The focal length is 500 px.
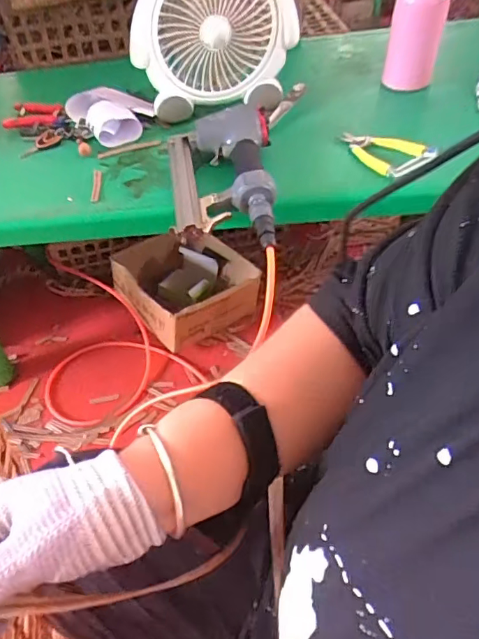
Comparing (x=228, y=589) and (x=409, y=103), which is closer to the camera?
(x=228, y=589)

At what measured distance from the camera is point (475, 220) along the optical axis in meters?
0.241

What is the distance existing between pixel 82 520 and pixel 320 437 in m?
0.158

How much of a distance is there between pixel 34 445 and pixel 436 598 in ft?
3.060

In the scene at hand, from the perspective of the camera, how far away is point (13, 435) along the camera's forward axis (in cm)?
96.7

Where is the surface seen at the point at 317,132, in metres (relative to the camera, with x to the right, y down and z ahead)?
(0.119, -0.294, 0.812)

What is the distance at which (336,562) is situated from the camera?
0.724ft

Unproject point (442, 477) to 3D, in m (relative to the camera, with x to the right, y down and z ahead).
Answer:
(0.074, 0.059, 0.194)

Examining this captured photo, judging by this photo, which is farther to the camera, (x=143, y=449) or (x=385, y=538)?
(x=143, y=449)

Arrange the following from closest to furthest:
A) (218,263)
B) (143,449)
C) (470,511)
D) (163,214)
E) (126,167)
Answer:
(470,511)
(143,449)
(163,214)
(126,167)
(218,263)

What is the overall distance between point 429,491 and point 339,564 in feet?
0.179

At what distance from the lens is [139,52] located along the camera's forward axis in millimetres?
779

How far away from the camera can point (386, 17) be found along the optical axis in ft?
4.919

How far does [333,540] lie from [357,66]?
0.836 m

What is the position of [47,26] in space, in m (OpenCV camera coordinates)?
(-0.389, -0.588, 0.976)

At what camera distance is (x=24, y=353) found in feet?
3.626

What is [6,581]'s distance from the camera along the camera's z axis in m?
0.224

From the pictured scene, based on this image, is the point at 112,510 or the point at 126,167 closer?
the point at 112,510

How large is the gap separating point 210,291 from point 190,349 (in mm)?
149

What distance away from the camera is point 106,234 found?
689 millimetres

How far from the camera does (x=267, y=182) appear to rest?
63.3cm

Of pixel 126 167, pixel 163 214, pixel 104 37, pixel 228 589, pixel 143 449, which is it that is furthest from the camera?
pixel 104 37

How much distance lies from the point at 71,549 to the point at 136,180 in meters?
0.589
